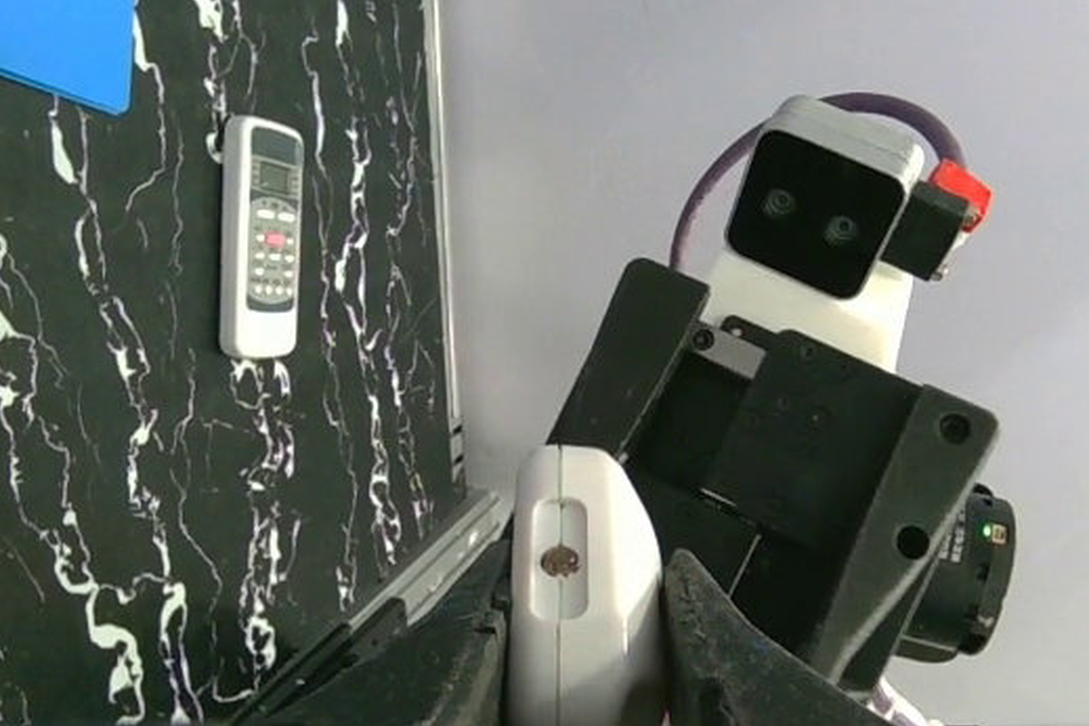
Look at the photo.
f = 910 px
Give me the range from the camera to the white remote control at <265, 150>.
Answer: approximately 20.0 in
